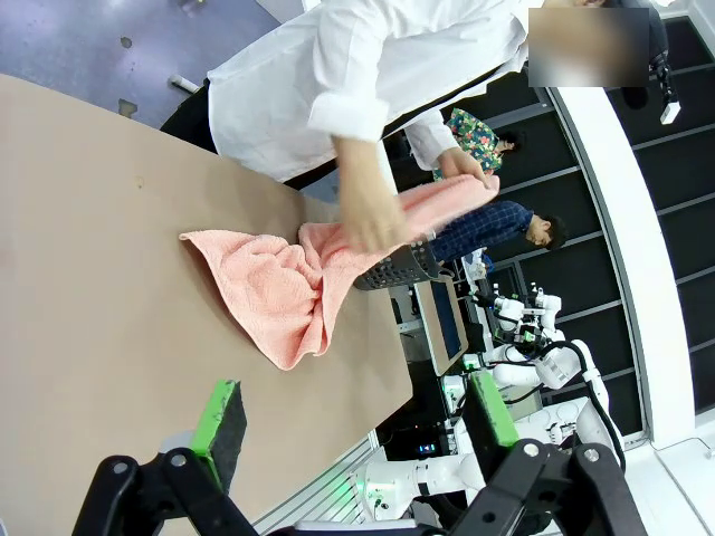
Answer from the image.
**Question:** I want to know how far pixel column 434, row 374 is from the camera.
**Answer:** 83 in

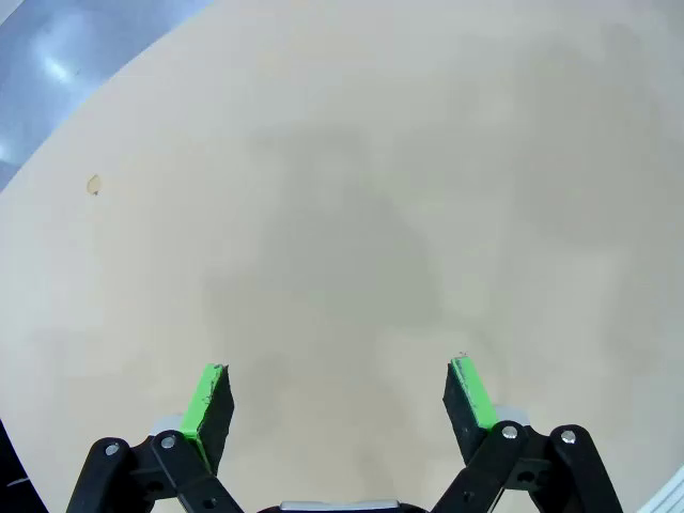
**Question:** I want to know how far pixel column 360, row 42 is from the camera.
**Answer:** 11 in

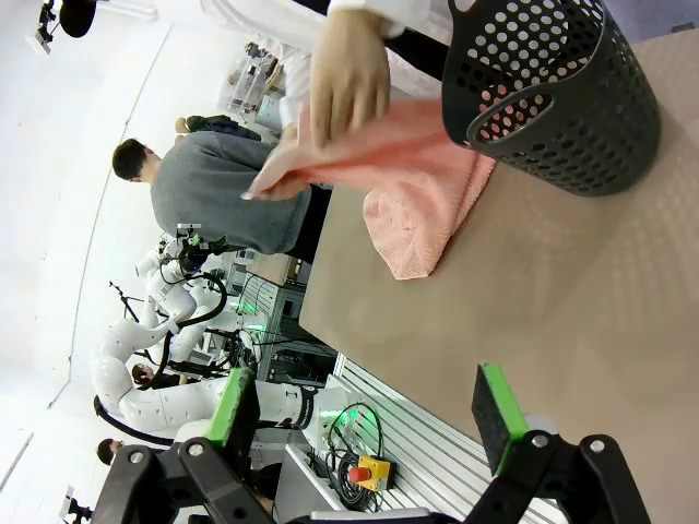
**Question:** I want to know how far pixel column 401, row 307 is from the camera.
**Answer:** 31 in

